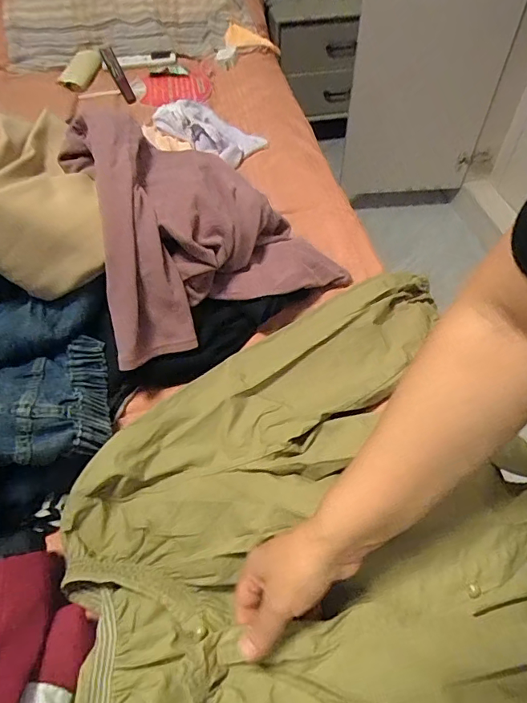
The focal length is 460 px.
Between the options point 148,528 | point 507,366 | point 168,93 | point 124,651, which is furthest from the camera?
point 168,93

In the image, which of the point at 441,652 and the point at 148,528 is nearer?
the point at 441,652

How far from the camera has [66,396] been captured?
493 millimetres

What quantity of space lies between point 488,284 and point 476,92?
1312 millimetres

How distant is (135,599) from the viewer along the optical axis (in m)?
0.424

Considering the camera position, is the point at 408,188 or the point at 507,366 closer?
the point at 507,366

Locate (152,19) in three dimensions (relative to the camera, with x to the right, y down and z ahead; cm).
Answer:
(-31.9, -95.6, 130.7)

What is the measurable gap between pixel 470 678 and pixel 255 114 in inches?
41.64

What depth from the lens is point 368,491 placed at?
330mm

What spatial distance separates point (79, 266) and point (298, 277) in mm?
279

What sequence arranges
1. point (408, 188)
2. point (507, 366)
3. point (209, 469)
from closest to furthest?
point (507, 366), point (209, 469), point (408, 188)

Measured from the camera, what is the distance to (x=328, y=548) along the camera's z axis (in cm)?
33.7

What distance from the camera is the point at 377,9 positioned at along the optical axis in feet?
3.389

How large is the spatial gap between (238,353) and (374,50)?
3.148 ft

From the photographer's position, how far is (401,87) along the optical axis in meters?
1.224

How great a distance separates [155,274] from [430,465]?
0.362 m

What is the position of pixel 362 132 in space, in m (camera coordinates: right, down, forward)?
(0.283, -0.629, 1.303)

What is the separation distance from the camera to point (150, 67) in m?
1.311

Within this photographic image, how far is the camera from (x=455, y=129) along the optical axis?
1.407 metres

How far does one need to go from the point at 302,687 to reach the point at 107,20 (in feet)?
5.460

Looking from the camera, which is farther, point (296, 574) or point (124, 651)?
point (124, 651)

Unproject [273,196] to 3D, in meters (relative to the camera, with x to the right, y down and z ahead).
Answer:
(0.017, -0.275, 0.808)

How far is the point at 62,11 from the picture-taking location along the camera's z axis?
140.0cm
